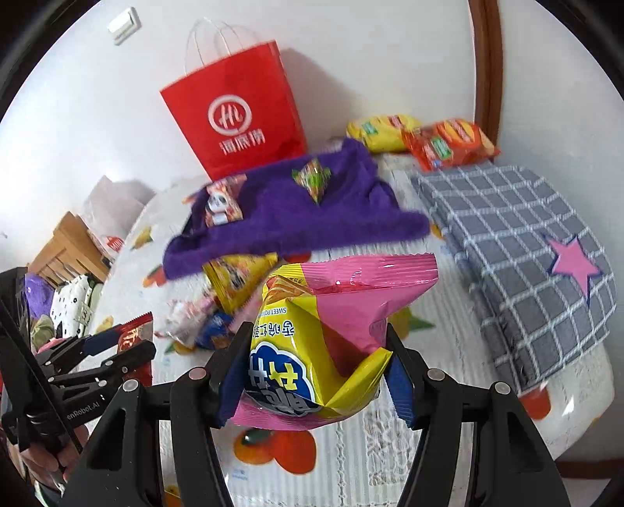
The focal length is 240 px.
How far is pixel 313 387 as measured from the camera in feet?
0.266

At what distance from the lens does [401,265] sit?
0.104m

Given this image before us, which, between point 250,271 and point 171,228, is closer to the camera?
point 250,271

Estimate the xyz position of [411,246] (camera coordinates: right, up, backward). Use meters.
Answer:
(0.117, 0.023, -0.285)

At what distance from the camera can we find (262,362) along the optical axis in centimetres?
8.8

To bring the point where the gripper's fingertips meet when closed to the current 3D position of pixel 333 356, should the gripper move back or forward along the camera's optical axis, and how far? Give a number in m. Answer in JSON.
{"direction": "back", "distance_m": 0.037}

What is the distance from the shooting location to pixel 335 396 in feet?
0.271

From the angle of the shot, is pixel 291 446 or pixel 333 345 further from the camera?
pixel 291 446

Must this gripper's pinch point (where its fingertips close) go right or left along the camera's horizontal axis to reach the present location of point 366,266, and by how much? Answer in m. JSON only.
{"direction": "right", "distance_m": 0.021}

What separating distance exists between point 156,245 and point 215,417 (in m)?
0.486

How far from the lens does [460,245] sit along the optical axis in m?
0.246

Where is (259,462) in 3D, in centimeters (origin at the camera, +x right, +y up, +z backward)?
(-5.6, -18.9, -16.7)

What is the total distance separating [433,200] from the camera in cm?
29.2

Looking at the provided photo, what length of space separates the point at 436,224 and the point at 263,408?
0.974ft

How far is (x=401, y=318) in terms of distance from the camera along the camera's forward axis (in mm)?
234

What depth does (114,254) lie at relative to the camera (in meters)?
0.601

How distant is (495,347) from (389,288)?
0.176 meters

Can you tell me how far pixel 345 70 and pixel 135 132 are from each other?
0.565m

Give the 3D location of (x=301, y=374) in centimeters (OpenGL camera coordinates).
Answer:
(-0.6, -4.1, -8.3)

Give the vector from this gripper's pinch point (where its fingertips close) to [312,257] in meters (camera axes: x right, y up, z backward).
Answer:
(-0.007, 0.045, -0.178)

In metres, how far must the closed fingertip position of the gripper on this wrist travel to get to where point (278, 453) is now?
0.151

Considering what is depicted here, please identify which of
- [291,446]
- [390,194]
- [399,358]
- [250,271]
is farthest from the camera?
[390,194]

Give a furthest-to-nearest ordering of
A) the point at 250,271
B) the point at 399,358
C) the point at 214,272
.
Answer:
the point at 250,271
the point at 214,272
the point at 399,358

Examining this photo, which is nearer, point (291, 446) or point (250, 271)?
point (291, 446)

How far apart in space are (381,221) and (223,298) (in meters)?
0.209

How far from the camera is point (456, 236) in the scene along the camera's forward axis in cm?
25.3

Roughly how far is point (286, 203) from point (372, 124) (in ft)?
0.823
